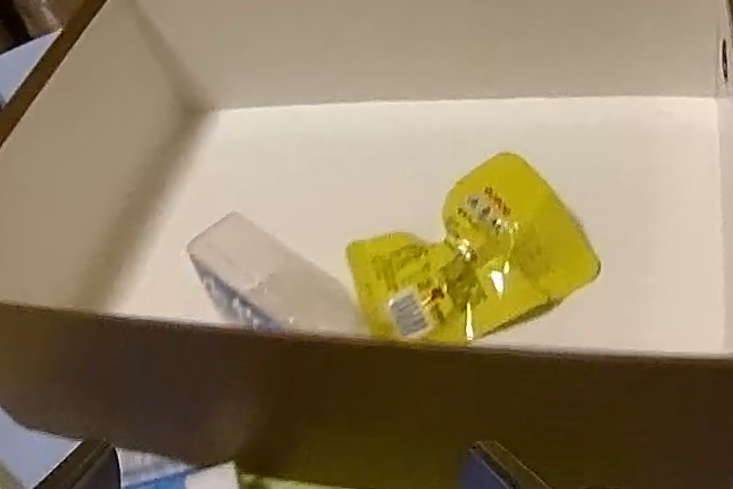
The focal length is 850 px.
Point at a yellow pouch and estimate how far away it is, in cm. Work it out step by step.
Position in the image: (509, 255)
Edge pixels: (369, 324), (564, 206)
Size in the image = √((564 - 369)² + (324 - 206)²) = 228 px
True size ≈ 10.9 cm
Distance = focal length · true size / size in the image = 850 · 10.9 / 228 = 40.6 cm
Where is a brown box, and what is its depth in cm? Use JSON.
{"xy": [307, 85], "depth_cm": 52.6}
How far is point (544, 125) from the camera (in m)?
0.461
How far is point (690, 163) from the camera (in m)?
0.410
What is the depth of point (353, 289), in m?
0.427
